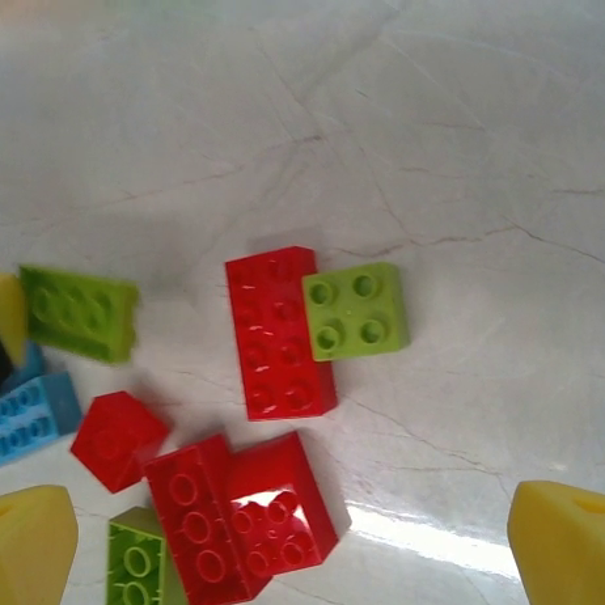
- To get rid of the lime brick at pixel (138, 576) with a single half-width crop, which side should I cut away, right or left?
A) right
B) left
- B)
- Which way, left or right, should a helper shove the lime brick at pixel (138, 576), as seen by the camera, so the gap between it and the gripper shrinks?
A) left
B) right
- B)
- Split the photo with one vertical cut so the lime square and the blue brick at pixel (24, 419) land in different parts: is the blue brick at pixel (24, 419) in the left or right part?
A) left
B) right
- A)
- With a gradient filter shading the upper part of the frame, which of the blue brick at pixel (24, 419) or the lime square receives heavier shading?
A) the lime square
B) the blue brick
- A)
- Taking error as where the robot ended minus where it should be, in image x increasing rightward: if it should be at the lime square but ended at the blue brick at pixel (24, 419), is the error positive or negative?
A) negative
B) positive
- A)
